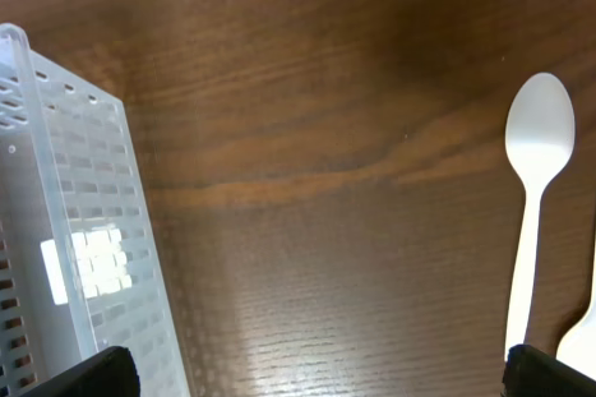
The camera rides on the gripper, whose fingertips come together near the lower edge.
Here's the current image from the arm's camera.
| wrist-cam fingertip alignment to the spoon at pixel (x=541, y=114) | right: 12.9 centimetres / up: 3.3 centimetres |
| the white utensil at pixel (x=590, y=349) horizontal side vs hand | right |
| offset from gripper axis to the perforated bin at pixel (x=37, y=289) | left: 19.4 centimetres / down: 8.8 centimetres |
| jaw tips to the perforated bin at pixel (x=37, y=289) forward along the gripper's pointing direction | 17.2 centimetres |
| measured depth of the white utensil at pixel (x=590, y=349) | 23.2 centimetres |
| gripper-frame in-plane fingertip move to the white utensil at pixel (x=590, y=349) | right: 15.7 centimetres / down: 8.8 centimetres |
